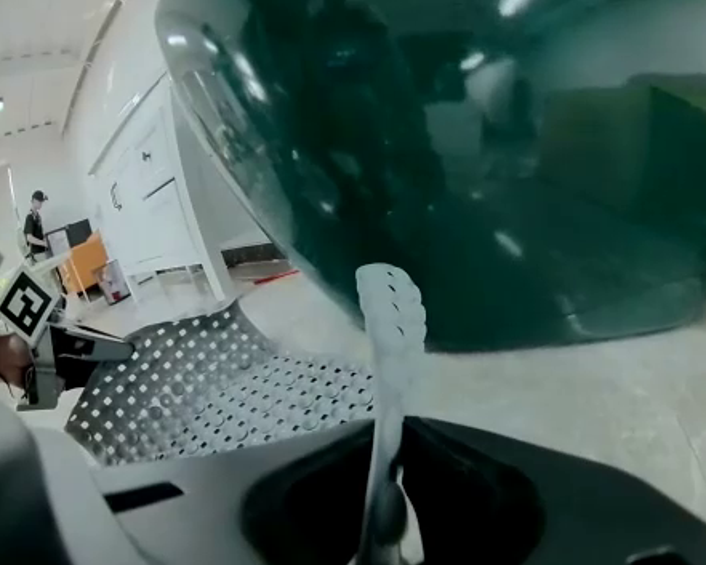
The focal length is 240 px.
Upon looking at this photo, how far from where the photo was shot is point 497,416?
0.232m

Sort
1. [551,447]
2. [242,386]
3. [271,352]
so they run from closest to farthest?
[551,447], [242,386], [271,352]

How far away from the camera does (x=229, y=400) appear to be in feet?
1.175

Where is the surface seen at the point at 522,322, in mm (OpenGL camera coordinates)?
(240, -56, -289)

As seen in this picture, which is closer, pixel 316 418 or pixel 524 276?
pixel 524 276

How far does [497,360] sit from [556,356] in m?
0.099

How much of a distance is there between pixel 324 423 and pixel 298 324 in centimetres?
30.7

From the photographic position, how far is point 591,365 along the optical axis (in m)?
0.240

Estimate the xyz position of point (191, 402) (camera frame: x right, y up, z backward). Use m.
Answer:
(-0.281, -0.195, -0.358)

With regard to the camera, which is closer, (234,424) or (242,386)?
(234,424)

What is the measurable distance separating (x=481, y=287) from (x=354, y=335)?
0.881ft

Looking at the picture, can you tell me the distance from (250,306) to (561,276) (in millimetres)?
767

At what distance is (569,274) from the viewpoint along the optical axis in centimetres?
22.9

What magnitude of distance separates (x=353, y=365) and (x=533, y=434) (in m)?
0.273

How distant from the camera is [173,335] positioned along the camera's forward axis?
14.14 inches

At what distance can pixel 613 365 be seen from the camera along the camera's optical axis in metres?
0.221

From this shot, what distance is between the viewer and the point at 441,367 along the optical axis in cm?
33.7

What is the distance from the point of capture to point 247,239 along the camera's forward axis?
1.284m

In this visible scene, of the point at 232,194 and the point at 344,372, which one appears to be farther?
the point at 232,194

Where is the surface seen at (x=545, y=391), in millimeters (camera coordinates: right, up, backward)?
(249, -144, -238)

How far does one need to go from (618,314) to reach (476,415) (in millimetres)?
278

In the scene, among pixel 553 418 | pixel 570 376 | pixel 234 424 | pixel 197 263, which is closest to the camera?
pixel 553 418

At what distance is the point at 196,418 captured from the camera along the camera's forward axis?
33.1 cm
